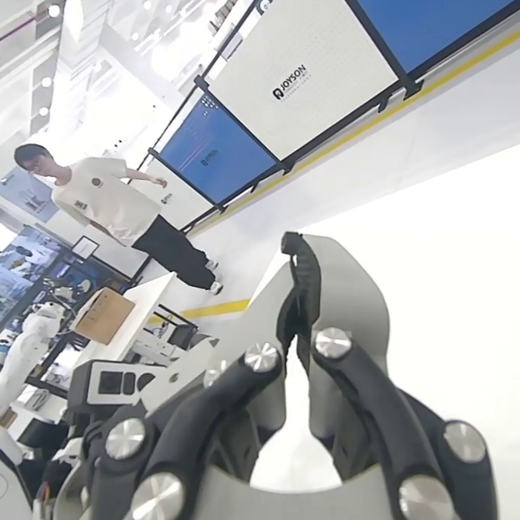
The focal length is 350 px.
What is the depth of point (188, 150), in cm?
360.6
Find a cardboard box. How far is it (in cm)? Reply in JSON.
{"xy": [99, 319], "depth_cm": 163.1}
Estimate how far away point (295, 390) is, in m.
0.439
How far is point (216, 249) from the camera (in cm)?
339.3
